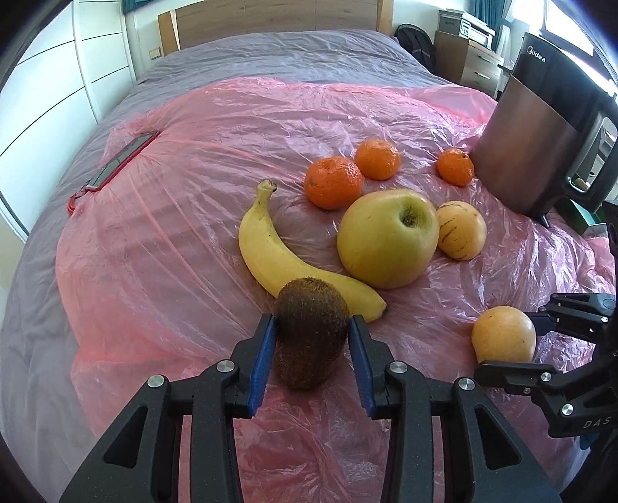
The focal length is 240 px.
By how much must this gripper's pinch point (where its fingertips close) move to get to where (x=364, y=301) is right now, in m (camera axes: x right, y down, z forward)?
(0.033, -0.011, 0.004)

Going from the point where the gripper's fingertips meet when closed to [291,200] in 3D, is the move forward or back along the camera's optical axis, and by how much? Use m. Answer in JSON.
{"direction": "forward", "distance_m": 0.057}

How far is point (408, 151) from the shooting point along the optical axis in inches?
9.08

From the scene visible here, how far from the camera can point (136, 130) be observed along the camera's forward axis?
320 mm

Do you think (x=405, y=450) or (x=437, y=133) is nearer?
(x=405, y=450)

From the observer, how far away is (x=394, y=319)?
5.62 inches

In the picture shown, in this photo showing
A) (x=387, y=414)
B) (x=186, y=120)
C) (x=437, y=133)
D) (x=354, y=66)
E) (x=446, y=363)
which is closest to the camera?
(x=387, y=414)

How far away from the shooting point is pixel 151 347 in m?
0.118

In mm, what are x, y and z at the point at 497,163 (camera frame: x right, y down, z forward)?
(240, -124, 212)

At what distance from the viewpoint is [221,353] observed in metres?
0.122

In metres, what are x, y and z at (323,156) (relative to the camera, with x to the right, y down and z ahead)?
(0.014, -0.102, 0.217)

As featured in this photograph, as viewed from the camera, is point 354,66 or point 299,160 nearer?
point 299,160

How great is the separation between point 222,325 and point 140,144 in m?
0.370

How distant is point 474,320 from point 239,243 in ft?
0.578

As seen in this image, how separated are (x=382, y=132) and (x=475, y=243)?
0.572 feet

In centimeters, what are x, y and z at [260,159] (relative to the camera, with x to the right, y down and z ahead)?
(-4.7, -9.7, 21.1)

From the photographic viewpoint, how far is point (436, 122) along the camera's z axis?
0.917ft

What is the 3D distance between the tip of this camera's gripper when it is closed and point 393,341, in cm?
5.4

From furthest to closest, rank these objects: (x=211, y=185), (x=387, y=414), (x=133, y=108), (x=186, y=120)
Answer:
(x=133, y=108), (x=186, y=120), (x=211, y=185), (x=387, y=414)

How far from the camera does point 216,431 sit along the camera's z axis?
47 millimetres

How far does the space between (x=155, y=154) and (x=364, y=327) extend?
1.035 ft

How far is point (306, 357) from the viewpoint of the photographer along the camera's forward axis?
0.356ft

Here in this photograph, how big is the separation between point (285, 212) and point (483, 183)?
26.8 centimetres

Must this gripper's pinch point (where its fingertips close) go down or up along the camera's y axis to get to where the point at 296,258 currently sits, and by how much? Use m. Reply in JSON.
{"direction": "up", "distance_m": 0.036}

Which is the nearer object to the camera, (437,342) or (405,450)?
(405,450)

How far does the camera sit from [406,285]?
152 millimetres

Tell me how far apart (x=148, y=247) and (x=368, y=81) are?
1.860 ft
